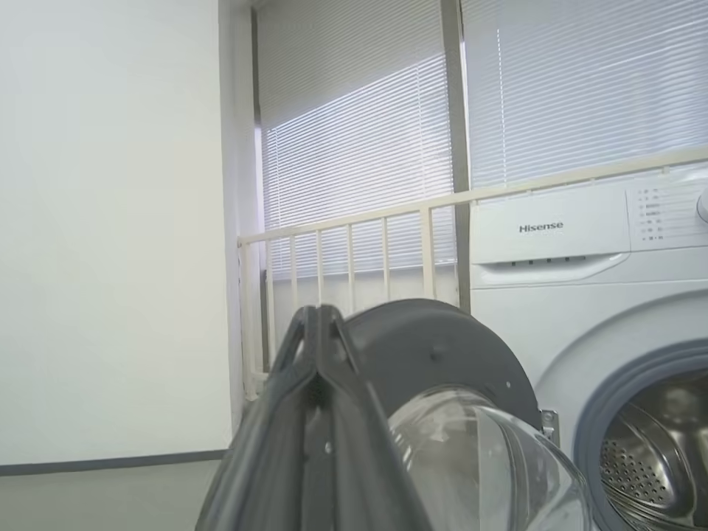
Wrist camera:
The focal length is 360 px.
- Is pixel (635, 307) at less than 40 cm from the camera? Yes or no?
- No
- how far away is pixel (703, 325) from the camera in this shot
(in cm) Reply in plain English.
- Pixel (703, 325) sits 48.8 cm from the camera.
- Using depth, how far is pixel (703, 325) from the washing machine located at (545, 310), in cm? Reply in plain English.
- Pixel (703, 325) and the washing machine located at (545, 310) are 18.1 cm apart.
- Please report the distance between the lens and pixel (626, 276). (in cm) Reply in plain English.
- Relative to the camera, pixel (626, 276) sits at a depth of 53.5 cm.
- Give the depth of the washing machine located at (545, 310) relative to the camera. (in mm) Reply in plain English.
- The depth of the washing machine located at (545, 310) is 581 mm.
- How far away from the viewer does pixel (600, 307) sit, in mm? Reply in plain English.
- The distance between the lens and pixel (600, 307) is 546 mm.
